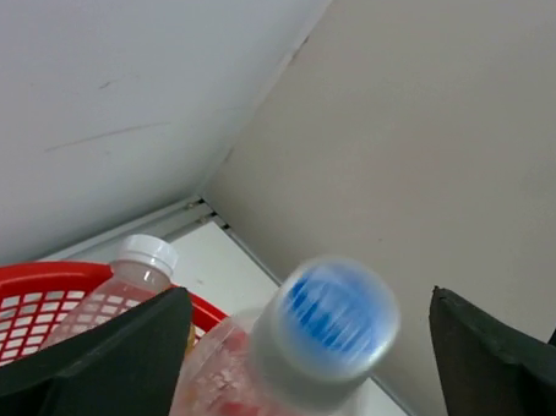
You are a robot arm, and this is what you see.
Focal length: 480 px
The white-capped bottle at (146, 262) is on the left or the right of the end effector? left
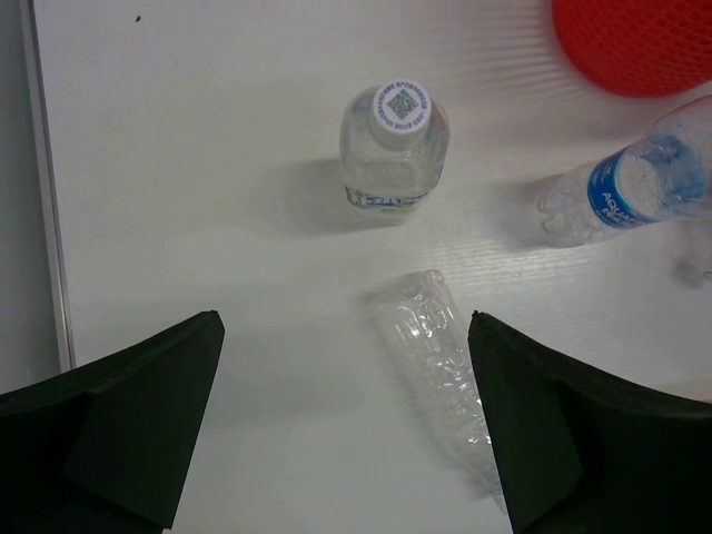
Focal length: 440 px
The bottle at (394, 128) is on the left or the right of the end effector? right
